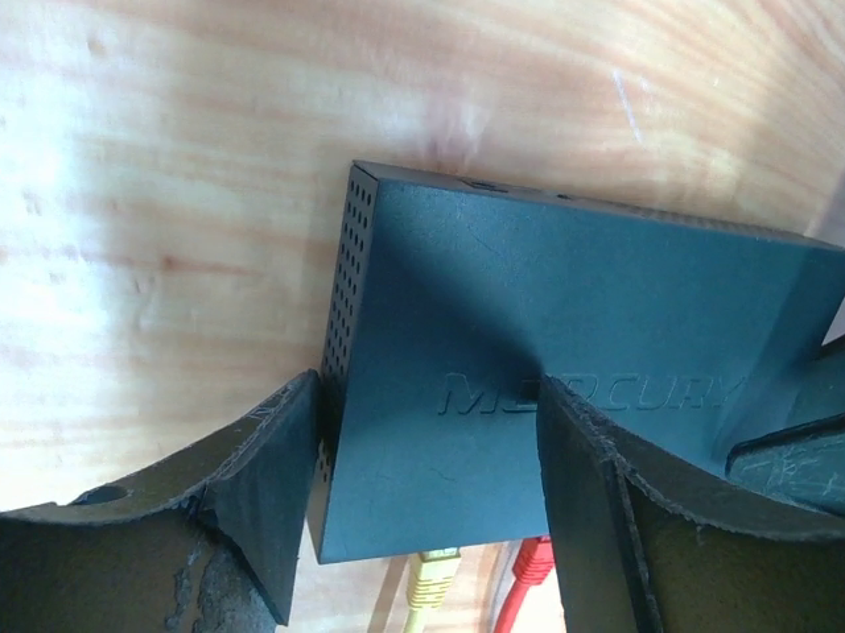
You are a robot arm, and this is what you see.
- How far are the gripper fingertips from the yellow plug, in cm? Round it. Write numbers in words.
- Six centimetres
